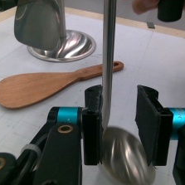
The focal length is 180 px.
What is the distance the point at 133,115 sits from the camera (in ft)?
0.858

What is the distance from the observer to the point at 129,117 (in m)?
0.259

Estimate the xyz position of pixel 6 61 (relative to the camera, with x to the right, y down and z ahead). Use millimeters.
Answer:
(-163, -58, 350)

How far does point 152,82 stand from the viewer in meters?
0.322

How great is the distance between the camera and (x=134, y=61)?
1.229 ft

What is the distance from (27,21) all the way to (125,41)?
0.817 ft

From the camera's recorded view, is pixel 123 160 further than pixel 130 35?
No

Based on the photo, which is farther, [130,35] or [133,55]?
[130,35]

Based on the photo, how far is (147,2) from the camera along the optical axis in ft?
0.543

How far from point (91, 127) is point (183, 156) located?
0.039 metres

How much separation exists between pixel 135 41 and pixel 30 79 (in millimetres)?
273

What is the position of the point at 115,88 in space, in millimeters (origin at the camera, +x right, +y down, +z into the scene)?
(40, -7, 305)

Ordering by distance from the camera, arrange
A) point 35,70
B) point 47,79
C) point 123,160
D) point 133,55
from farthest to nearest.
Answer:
point 133,55
point 35,70
point 47,79
point 123,160

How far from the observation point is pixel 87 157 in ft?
0.270

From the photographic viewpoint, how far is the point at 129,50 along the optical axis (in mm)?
404

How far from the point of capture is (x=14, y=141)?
0.224m

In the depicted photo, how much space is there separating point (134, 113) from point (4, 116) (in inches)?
7.22

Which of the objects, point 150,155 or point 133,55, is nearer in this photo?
point 150,155

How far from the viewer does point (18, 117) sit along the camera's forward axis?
252 mm

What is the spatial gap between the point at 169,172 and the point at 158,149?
0.150 m

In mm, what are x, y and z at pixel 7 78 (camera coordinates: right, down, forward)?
(-136, -23, 298)

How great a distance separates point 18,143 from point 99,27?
14.79 inches

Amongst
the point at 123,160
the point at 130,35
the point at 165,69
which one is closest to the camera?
the point at 123,160
